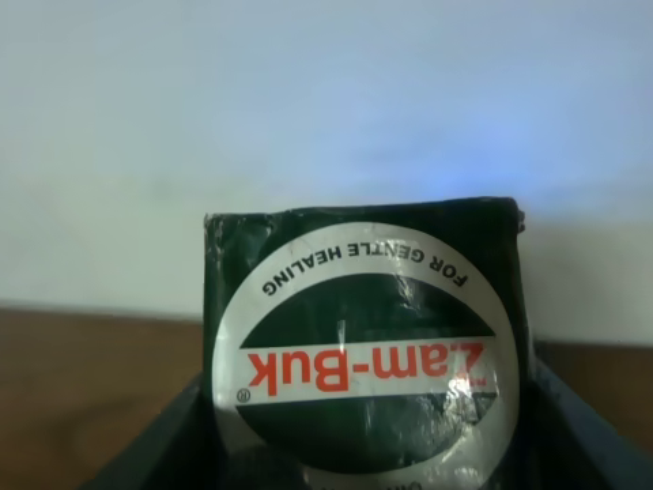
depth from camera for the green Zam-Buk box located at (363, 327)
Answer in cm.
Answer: It's 7.6 centimeters away.
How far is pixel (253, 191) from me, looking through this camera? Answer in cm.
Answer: Looks like 25.0 centimeters.
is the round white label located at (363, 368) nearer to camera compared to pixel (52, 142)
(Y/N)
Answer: Y.
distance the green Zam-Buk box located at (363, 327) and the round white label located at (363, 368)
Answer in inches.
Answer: 0.3 inches
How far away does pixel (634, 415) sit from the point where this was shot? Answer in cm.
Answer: About 26.8 centimeters from the camera.
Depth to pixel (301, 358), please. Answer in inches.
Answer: Looks like 3.0 inches.
